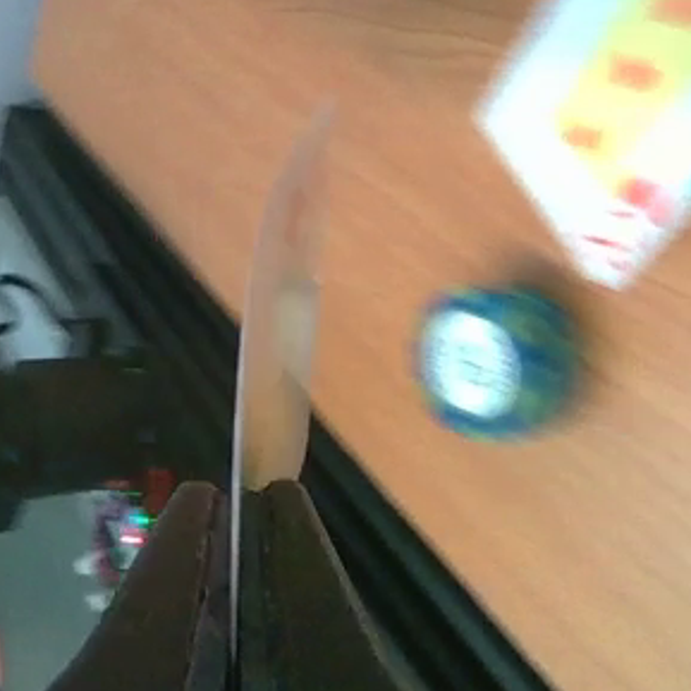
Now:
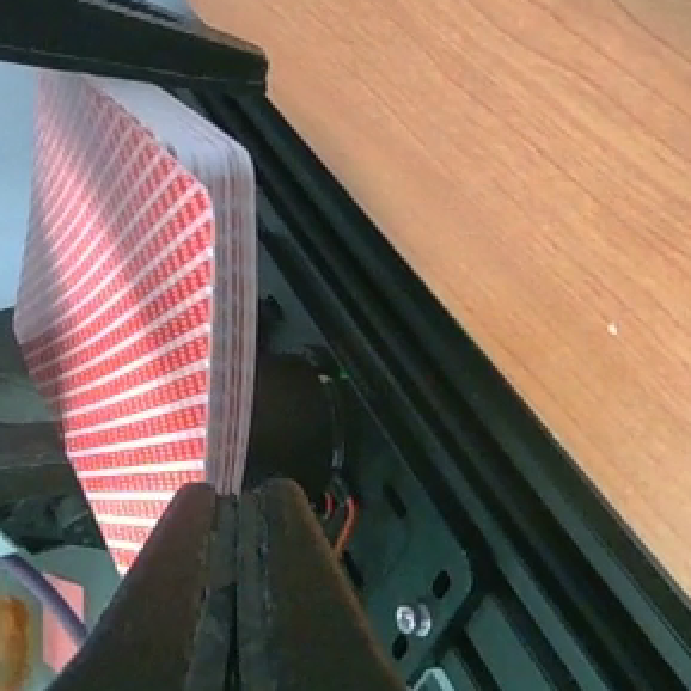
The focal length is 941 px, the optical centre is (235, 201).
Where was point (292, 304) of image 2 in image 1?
[120, 318]
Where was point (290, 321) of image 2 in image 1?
[116, 330]
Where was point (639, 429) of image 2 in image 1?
[333, 350]
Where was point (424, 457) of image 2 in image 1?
[212, 419]
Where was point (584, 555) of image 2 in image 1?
[319, 467]
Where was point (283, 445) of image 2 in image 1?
[98, 427]
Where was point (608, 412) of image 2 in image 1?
[314, 342]
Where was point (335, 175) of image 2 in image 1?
[136, 200]
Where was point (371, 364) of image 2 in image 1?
[172, 351]
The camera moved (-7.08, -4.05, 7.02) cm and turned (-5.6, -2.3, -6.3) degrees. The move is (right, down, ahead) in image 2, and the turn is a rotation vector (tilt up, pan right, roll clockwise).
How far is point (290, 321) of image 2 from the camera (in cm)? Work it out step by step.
In image 1: (116, 330)
Lens distortion: small
With the camera's turn undone = (116, 330) rotated by (5.6, 2.3, 6.3) degrees = (147, 225)
Parallax in x = 147 - 290 = -143 px
Pixels from centre = 147 - 235 = -88 px
Depth = (focal length * move right - pixels from centre * move ahead) / parallax = (941 * (-7.08) - (-88) * 7.02) / (-143) = (-6662.28 - (-617.76)) / (-143) = -6044.52 / (-143) = 42.3 cm
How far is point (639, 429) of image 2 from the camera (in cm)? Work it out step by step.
In image 1: (333, 350)
Lens distortion: small
With the camera's turn undone = (333, 350) rotated by (5.6, 2.3, 6.3) degrees = (358, 269)
Parallax in x = 358 - 639 = -281 px
Pixels from centre = 358 - 235 = 123 px
Depth = (focal length * move right - pixels from centre * move ahead) / parallax = (941 * (-7.08) - 123 * 7.02) / (-281) = (-6662.28 - 863.46) / (-281) = -7525.74 / (-281) = 26.8 cm
